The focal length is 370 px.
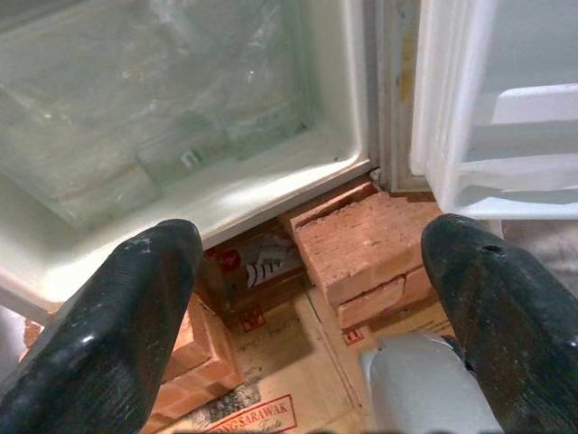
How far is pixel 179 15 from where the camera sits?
344mm

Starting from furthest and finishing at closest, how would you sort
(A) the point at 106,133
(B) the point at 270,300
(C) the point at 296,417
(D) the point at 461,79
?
(B) the point at 270,300, (C) the point at 296,417, (A) the point at 106,133, (D) the point at 461,79

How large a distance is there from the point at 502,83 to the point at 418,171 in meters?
0.153

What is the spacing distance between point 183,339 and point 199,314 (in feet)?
0.242

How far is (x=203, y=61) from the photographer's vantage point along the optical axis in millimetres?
384

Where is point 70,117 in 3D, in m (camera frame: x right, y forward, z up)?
(-0.220, 0.371, 0.099)

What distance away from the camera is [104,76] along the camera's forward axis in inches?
14.01

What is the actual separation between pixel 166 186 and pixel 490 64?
379 millimetres

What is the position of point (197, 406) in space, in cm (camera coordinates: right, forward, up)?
(-13.2, 52.7, -27.2)

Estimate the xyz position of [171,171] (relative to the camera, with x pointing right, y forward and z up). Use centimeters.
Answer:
(-14.9, 46.5, 5.6)

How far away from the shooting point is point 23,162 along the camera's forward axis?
15.04 inches

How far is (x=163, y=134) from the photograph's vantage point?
426 mm

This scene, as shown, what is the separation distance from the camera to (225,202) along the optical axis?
1.457ft

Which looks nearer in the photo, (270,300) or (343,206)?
(343,206)

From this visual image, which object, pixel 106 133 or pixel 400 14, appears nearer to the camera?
pixel 400 14

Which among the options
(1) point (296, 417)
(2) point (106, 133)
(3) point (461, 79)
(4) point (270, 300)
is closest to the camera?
(3) point (461, 79)

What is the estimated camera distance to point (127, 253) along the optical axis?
7.0 centimetres

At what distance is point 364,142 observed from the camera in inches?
16.92

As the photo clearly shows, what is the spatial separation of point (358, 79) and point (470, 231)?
1.035ft

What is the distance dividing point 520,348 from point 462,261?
20mm

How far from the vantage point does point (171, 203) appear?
456mm

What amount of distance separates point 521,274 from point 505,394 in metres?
0.023

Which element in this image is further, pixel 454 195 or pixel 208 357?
pixel 208 357
